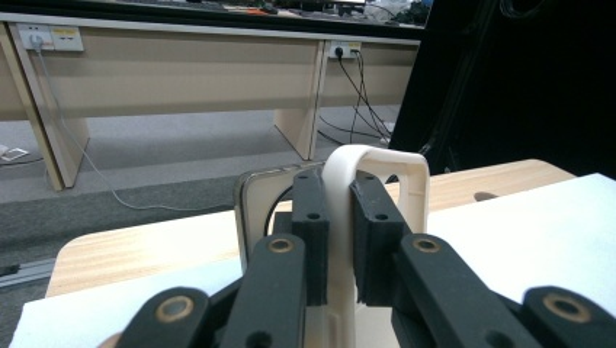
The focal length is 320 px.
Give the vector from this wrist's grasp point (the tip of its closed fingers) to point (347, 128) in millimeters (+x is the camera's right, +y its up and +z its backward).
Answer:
(280, 338, -2156)

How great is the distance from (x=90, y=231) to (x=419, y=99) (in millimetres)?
1497

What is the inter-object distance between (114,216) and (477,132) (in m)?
1.585

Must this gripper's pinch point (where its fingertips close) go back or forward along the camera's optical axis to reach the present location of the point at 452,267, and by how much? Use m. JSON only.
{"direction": "back", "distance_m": 0.051}

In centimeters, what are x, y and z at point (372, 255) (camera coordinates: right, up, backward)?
(1.6, -2.0, -7.8)

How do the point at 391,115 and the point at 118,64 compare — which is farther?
the point at 391,115

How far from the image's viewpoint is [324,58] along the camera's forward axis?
5.089 ft

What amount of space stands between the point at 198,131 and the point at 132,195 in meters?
0.758

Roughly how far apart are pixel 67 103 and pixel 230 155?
2.629ft

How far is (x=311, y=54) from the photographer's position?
154.1 cm

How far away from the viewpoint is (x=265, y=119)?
2365 millimetres

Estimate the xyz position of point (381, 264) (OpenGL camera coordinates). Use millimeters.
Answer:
(18, -23, -78)

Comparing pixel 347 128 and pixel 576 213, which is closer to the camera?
pixel 576 213

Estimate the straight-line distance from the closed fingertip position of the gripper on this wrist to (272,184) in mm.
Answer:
39

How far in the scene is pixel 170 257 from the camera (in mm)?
321

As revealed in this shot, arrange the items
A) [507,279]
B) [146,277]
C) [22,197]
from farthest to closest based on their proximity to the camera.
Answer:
1. [22,197]
2. [507,279]
3. [146,277]

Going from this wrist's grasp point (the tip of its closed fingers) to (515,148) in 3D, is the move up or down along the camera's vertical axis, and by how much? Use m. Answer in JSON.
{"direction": "up", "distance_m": 0.106}

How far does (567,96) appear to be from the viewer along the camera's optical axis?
1.026 metres

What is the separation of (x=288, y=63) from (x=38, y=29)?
949 mm

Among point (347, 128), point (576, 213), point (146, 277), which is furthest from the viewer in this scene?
point (347, 128)

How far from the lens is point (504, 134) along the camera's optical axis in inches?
48.76

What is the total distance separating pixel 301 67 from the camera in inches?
61.45

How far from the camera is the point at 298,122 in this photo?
1.874 m

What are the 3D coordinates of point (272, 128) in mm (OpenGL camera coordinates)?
(-250, 326, -2243)

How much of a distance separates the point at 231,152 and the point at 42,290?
1.094 meters

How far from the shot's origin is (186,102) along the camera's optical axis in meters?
1.447
